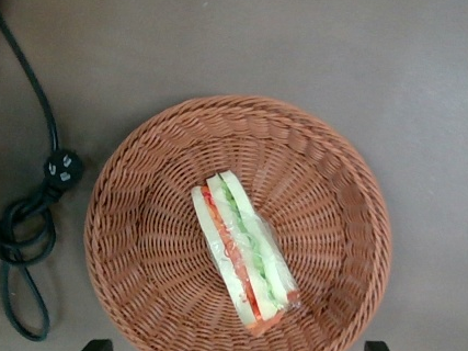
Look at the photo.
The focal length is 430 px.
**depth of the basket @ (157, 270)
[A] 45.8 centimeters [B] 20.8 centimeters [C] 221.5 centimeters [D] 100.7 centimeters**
[A]

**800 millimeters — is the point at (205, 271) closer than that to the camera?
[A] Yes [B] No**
[A]

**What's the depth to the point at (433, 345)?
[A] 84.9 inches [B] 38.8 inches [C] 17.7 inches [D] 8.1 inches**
[C]

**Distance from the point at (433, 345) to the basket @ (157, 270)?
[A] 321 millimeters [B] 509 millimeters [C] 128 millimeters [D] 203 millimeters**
[A]

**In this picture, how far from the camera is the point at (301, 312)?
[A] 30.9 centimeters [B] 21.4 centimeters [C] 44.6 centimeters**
[C]

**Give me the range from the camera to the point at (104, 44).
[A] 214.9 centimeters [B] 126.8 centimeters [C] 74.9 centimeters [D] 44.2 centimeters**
[D]

